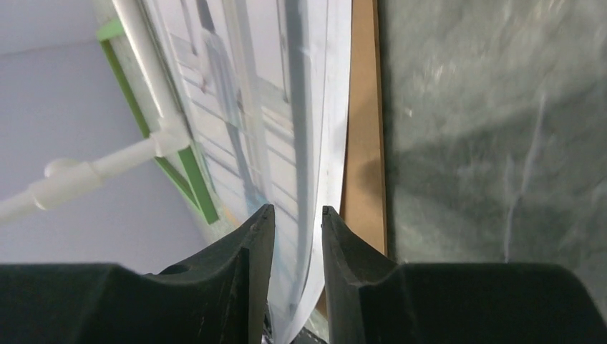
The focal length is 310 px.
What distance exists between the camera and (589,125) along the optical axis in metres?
0.076

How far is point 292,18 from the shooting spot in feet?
0.473

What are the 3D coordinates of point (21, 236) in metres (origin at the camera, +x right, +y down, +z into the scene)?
(-0.676, 0.155, 0.721)

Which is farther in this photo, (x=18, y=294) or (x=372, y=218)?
(x=372, y=218)

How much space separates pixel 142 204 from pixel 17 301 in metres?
0.918

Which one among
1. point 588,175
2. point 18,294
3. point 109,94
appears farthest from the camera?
point 109,94

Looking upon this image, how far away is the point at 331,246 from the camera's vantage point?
93 mm

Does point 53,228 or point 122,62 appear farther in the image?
point 53,228

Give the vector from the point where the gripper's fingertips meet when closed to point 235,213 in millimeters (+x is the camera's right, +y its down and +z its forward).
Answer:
(-90, 37, 253)

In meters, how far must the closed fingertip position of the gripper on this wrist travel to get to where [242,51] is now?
0.113

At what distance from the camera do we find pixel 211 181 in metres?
0.439

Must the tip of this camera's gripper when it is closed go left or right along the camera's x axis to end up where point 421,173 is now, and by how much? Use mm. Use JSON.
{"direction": "right", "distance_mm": 51}

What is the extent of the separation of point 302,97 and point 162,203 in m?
0.819

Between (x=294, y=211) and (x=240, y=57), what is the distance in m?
0.115

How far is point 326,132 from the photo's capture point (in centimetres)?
16.0

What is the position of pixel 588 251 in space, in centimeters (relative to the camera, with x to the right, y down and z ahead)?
(8.0, 2.3, 8.8)

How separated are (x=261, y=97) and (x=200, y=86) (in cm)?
12.4

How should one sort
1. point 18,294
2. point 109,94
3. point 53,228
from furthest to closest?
1. point 109,94
2. point 53,228
3. point 18,294

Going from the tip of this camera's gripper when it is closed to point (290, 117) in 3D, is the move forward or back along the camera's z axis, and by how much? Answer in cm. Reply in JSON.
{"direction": "forward", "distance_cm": 3.5}

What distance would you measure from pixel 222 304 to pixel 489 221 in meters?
0.095

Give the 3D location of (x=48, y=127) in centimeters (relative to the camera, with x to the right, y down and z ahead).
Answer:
(-65.8, -10.9, 77.3)

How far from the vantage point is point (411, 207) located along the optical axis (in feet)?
0.457

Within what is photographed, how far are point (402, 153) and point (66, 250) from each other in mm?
913

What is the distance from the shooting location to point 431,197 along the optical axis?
0.127 m

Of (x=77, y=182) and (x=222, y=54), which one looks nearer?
(x=222, y=54)

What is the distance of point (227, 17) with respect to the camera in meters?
0.195

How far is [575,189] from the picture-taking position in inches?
3.32
